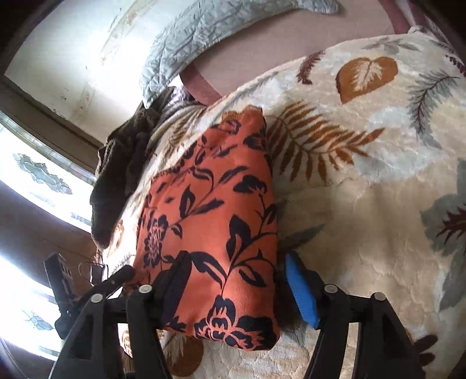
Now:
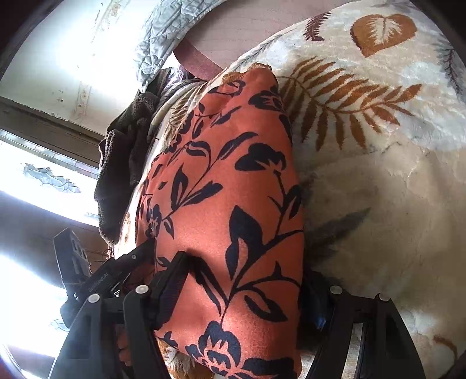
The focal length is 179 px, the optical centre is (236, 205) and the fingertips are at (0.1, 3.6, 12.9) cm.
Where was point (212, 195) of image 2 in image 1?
[215, 207]
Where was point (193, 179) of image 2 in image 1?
[199, 196]
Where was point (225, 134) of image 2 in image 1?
[225, 165]
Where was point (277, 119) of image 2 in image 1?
[263, 158]
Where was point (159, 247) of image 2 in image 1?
[166, 248]
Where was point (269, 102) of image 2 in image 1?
[258, 143]
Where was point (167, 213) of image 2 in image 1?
[176, 221]
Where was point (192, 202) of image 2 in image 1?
[199, 212]
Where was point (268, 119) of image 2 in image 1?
[256, 157]
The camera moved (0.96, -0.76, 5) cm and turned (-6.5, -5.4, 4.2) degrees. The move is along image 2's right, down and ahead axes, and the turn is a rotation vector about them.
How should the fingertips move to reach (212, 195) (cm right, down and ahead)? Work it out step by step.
In image 1: (215, 207)
Lens distortion: small
Without the rotation = (215, 207) rotated by (6.5, 5.4, -4.2) degrees = (231, 188)
Disparity in x = 231 - 212 = 19 px
Pixels from centre = 231 - 236 = -5 px
Depth = (focal length × move right - pixels from centre × move ahead) / disparity = (179 × 0.96 - (-5) × 5) / 19 = (171.84 - (-25)) / 19 = 196.84 / 19 = 10.4 cm
Right of the camera = (x - centre x) × depth / focal length = (212 - 236) × 10.4 / 179 = -1.4 cm
Down from the camera = (y - centre y) × depth / focal length = (195 - 205) × 10.4 / 179 = -0.6 cm
From the fingertips = (right, down, depth) - fingertips = (-1.4, -0.6, 10.4) - (0.1, 3.6, 12.9) = (-1.5, -4.2, -2.5) cm
Would the fingertips close on that exact spot? no
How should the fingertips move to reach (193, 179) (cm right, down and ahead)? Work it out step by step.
In image 1: (199, 196)
Lens distortion: small
Without the rotation = (199, 196) rotated by (6.5, 5.4, -4.2) degrees = (215, 178)
Disparity in x = 215 - 193 = 22 px
Pixels from centre = 215 - 236 = -21 px
Depth = (focal length × move right - pixels from centre × move ahead) / disparity = (179 × 0.96 - (-21) × 5) / 22 = (171.84 - (-105)) / 22 = 276.84 / 22 = 12.6 cm
Right of the camera = (x - centre x) × depth / focal length = (193 - 236) × 12.6 / 179 = -3.0 cm
Down from the camera = (y - centre y) × depth / focal length = (179 - 205) × 12.6 / 179 = -1.8 cm
From the fingertips = (right, down, depth) - fingertips = (-3.0, -1.8, 12.6) - (0.1, 3.6, 12.9) = (-3.1, -5.4, -0.3) cm
Would the fingertips close on that exact spot? no
